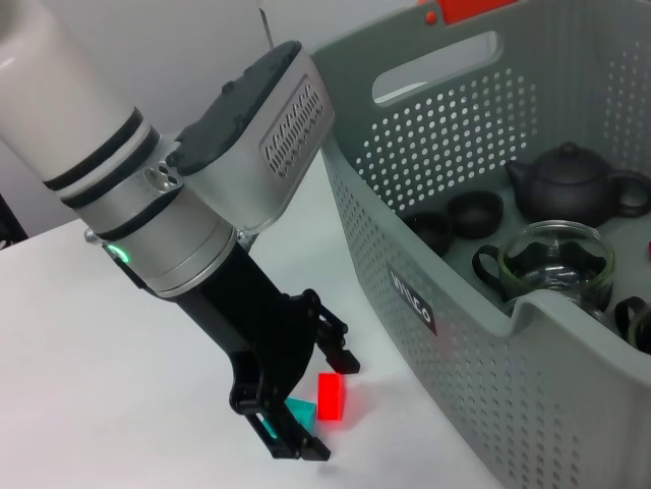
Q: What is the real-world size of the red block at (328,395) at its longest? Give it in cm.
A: 3.1 cm
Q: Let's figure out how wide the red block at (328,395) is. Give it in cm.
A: 1.8 cm
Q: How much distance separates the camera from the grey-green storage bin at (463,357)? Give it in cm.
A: 30.9 cm
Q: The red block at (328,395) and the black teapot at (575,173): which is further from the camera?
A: the black teapot
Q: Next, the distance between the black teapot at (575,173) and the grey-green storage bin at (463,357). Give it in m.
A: 0.245 m
